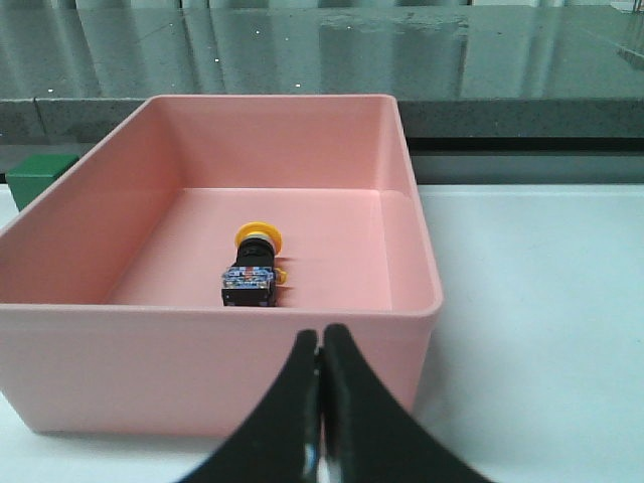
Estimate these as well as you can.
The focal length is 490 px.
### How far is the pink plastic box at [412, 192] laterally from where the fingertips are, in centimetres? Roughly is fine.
5 centimetres right

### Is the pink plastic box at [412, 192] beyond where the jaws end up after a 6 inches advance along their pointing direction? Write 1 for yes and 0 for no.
1

